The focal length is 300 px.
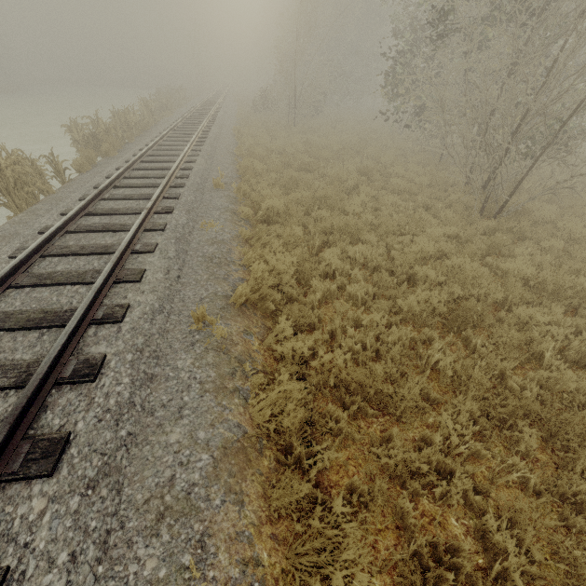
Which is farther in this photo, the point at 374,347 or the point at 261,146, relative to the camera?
the point at 261,146

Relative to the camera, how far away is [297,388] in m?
3.45

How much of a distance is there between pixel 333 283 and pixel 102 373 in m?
4.04

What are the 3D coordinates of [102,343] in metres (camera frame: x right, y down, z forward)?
(-2.46, 0.65, 3.86)

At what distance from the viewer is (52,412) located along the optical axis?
10.1ft

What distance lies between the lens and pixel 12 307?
4.34m

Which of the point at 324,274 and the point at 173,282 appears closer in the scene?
the point at 173,282

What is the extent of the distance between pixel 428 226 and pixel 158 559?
8555 mm

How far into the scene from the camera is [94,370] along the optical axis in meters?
3.46

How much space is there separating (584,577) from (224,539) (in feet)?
9.83

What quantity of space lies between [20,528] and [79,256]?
4.49 metres

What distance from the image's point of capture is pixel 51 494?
251 centimetres

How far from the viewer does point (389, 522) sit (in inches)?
119

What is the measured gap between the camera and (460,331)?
5.19 metres

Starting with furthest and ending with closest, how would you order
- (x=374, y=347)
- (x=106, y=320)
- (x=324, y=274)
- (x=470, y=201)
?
(x=470, y=201) → (x=324, y=274) → (x=374, y=347) → (x=106, y=320)

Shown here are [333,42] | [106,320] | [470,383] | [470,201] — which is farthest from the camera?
[333,42]

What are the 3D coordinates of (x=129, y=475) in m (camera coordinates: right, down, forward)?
(-1.53, 1.70, 2.78)

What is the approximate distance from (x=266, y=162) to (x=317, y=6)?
13193 millimetres

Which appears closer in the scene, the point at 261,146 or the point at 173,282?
the point at 173,282

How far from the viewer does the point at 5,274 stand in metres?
4.64
